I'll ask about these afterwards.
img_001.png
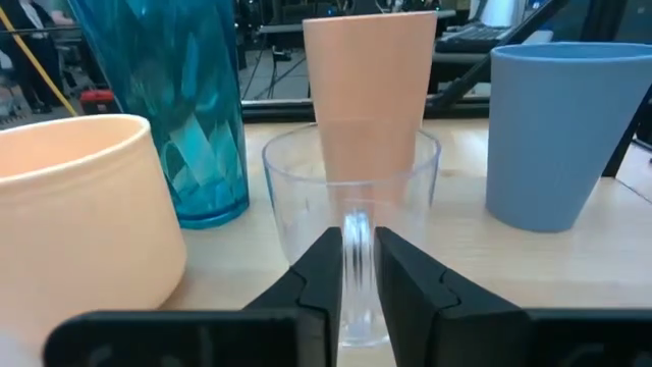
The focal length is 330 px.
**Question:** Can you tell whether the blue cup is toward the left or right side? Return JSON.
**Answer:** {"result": "right"}

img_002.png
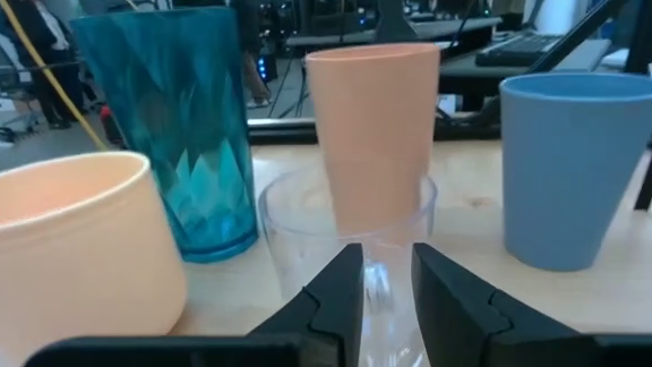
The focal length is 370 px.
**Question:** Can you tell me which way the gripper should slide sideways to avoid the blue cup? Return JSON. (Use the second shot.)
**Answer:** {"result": "left"}

